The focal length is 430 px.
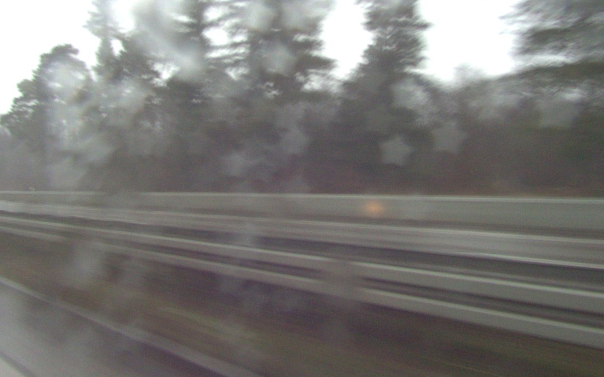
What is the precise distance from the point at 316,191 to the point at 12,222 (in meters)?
7.16

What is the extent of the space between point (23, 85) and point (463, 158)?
72.5 meters

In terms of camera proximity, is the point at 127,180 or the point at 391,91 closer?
the point at 391,91

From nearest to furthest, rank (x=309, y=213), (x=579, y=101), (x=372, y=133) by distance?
(x=309, y=213)
(x=579, y=101)
(x=372, y=133)

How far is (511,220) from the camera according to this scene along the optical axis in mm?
3003

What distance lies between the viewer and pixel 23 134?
223ft

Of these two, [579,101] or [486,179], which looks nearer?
[486,179]

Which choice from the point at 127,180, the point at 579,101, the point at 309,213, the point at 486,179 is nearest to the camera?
the point at 486,179

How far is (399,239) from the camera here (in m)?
3.61

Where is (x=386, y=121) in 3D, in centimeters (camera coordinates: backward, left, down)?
(-3041, -584, -452)

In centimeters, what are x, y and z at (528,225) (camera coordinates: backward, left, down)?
(-288, -144, 23)

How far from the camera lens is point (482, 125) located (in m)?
32.4

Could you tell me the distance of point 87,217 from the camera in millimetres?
6845

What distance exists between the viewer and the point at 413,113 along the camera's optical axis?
32829 mm

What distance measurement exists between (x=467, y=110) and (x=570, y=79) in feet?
35.3

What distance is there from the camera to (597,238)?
277 centimetres

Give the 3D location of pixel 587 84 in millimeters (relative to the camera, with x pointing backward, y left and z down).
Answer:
(-21991, -13829, -4946)

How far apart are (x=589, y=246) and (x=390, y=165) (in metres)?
30.5

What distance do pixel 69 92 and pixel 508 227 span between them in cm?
6936

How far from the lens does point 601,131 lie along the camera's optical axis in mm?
24759

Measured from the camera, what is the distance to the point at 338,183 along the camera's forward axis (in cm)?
385

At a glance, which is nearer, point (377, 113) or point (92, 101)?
point (377, 113)

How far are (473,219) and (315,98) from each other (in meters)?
29.8
